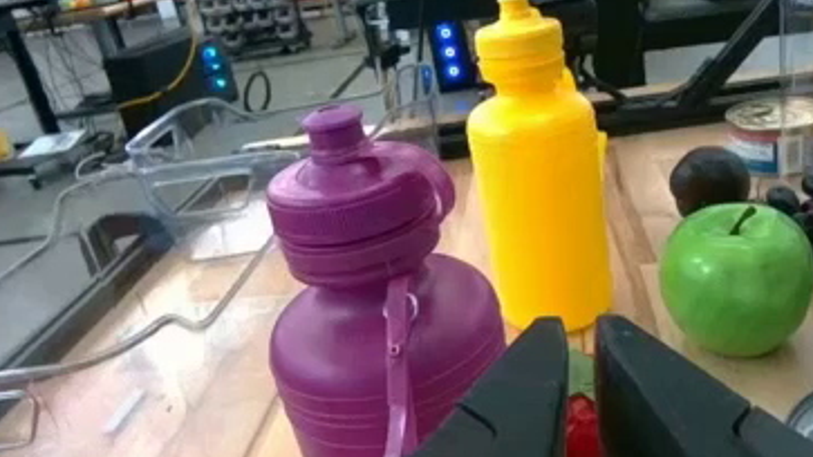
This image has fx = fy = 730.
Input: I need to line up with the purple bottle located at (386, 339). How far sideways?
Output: 4.5cm to the left.
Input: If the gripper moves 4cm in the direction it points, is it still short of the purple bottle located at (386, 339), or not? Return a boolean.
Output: True
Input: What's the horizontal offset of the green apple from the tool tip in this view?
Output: 10.1cm to the right.
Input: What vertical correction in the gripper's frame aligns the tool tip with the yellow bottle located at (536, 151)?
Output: 4.5cm down.
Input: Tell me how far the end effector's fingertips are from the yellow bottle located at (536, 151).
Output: 28.2cm.
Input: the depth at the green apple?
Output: 35.9cm.
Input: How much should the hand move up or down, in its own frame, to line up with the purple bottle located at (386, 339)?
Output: 4.3cm down.
